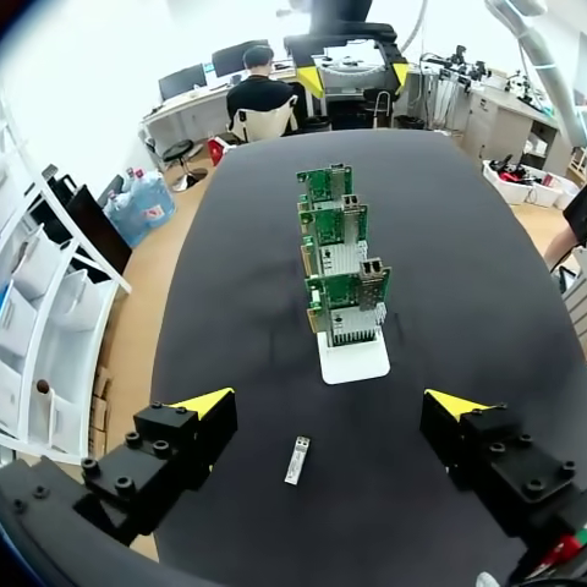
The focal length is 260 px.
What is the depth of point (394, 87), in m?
1.91
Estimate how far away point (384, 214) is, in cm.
43.6
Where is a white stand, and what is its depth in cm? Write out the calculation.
Position in the image: (352, 357)
Opposite edges: (319, 359), (386, 350)
Span in pixels = sqrt((386 - 319)**2 + (359 - 350)**2) = 68 px
Physical span ~ 8.1 cm
Distance = focal length * physical span / span in pixels = 260 * 8.1 / 68 = 31.0 cm
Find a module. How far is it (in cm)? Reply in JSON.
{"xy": [297, 460], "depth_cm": 23.8}
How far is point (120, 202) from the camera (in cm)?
133.0
